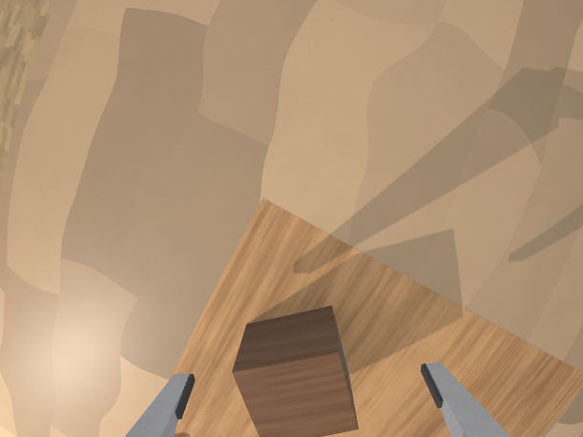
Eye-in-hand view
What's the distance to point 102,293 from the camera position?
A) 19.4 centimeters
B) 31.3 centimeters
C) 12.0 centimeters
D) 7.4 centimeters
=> A) 19.4 centimeters
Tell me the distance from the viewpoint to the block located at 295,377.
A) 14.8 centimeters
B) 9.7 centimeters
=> A) 14.8 centimeters
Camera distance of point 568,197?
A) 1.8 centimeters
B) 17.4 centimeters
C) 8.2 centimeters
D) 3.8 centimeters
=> B) 17.4 centimeters
